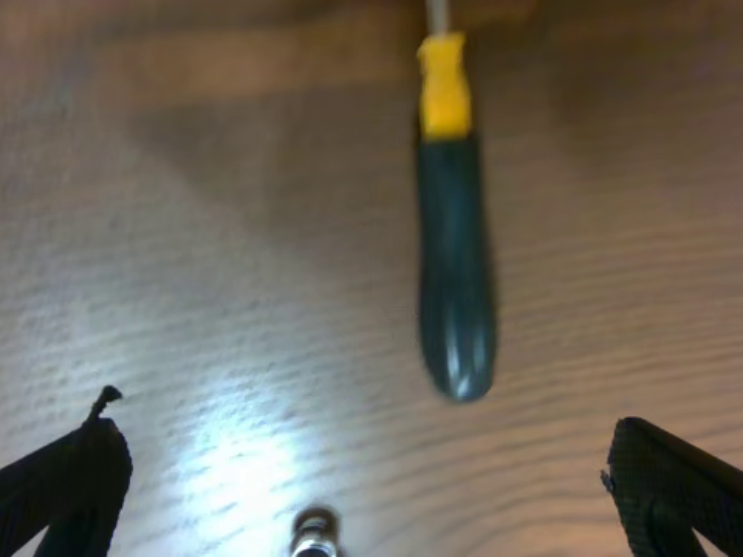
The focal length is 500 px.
Are you pointing at the screwdriver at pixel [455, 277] closely enough that the miss is under 2 in? Answer: Yes.
How far in the gripper's pointing direction does the screwdriver lie beyond the fingertips? Tell me briefly. Answer: Approximately 2.0 in.
